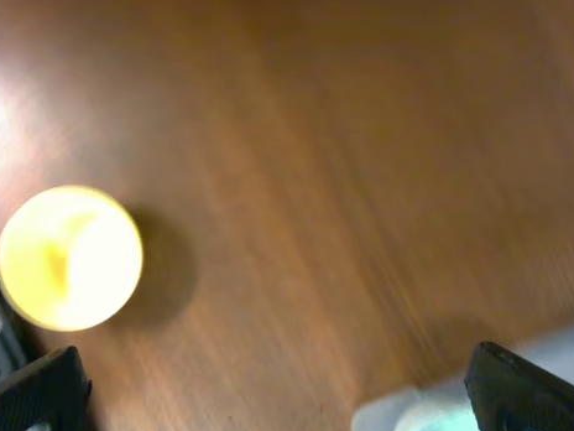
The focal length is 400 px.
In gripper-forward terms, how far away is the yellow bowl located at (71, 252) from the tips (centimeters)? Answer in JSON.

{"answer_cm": 26.3}

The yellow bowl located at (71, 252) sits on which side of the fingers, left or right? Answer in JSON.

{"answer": "left"}

